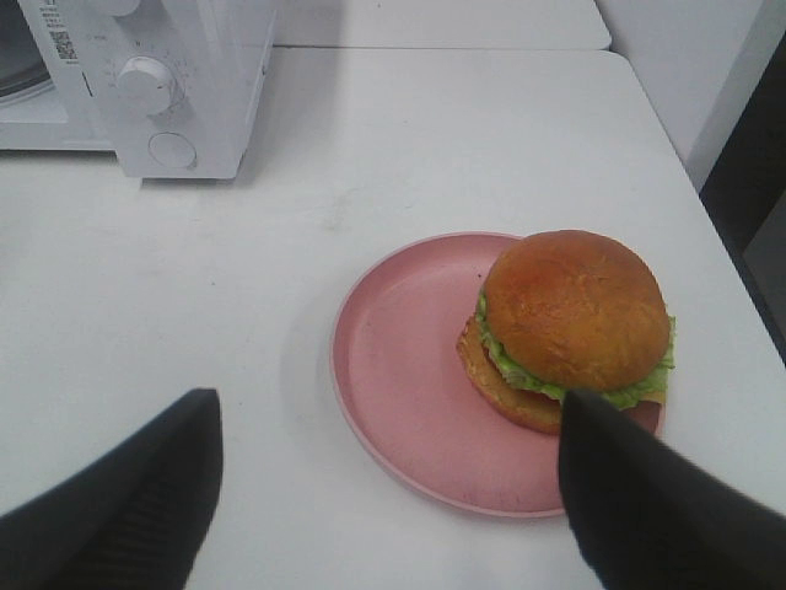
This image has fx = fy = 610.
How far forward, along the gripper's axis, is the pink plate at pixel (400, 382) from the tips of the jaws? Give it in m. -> Approximately 0.243m.
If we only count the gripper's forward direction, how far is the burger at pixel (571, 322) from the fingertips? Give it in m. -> Approximately 0.181m.
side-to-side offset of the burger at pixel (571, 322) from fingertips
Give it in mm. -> 95mm right.
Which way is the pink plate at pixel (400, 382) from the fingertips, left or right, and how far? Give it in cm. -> 1.0cm right.
